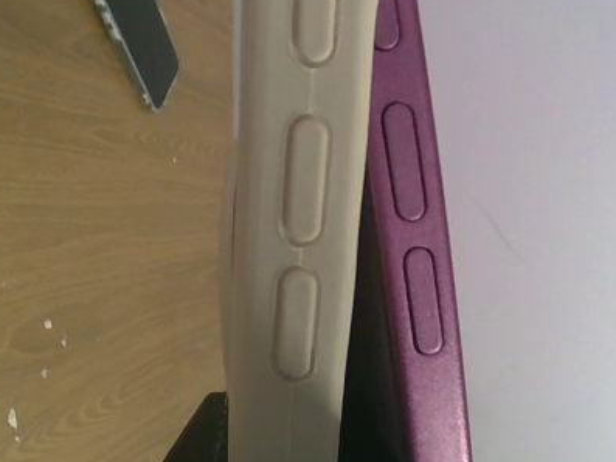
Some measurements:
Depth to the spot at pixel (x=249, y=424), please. About 62 millimeters.
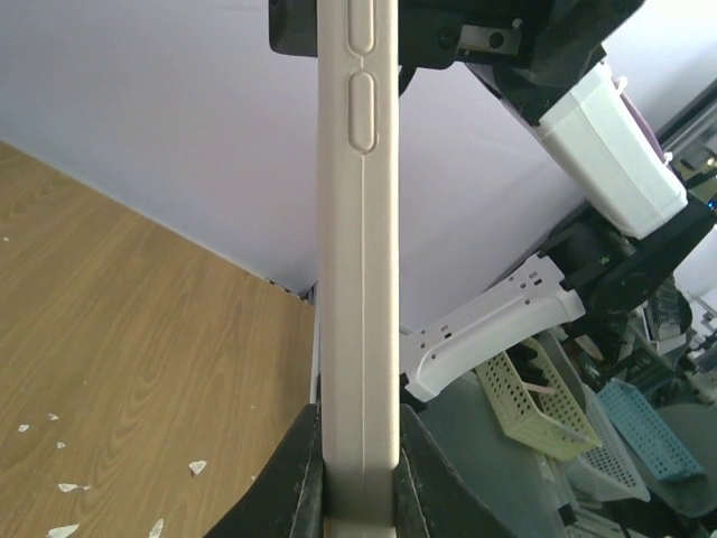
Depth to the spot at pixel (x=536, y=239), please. About 773 millimeters.
